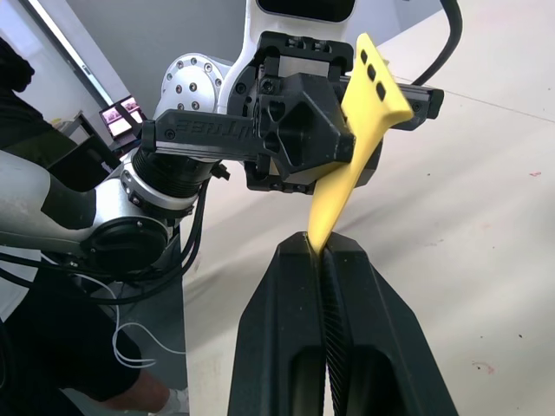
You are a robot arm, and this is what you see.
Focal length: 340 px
Question: is the spot at pixel (376, 96) further away than 20 cm from cam
Answer: No

Question: is the spot at pixel (493, 205) further away than 18 cm from cam
Answer: Yes

Question: is the spot at pixel (218, 262) further away than 20 cm from cam
Answer: Yes

Question: is the spot at pixel (517, 328) further away than 40 cm from cam
Answer: No

Question: is the spot at pixel (536, 146) further away than 20 cm from cam
Answer: Yes

Question: is the spot at pixel (459, 245) further away than 50 cm from cam
Answer: No

Question: The spot at pixel (536, 146) to the spot at pixel (218, 262), how far, in centimetres?
Answer: 32.3 cm

